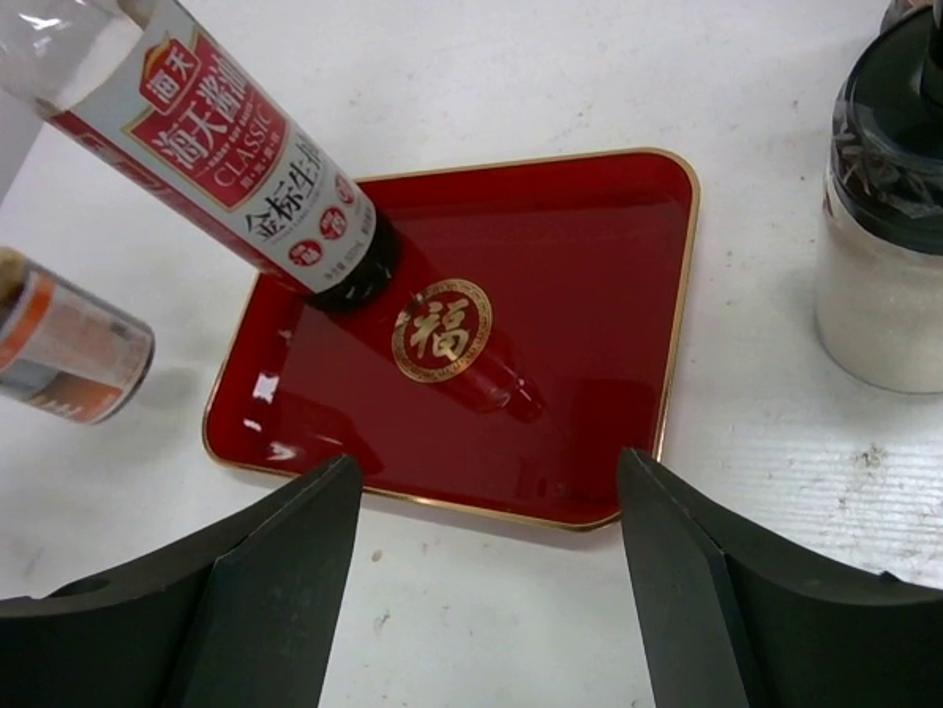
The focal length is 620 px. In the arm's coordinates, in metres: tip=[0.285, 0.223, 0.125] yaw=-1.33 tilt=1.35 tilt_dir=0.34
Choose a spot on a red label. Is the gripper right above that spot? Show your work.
Red label: pixel (212, 125)
Where the gripper would land: (612, 546)
Gap right in the image ~ -0.102 m
Gap up in the image ~ 0.139 m
Image right, in the arm's axes = (cos(yaw), sin(yaw)) = (cos(-1.33), sin(-1.33)) = (0.238, -0.971)
Image up, in the arm's axes = (-sin(yaw), cos(yaw)) = (0.971, 0.238)
Move = gap right * image right + gap up * image up = -0.102 * (0.238, -0.971) + 0.139 * (0.971, 0.238) = (0.111, 0.132) m
New position = tip + move = (0.285, 0.223) + (0.111, 0.132) = (0.396, 0.355) m
Length of the move = sqrt(0.111**2 + 0.132**2) = 0.172 m
Lined up (within 0.02 m)? 0.172 >= 0.02, so no
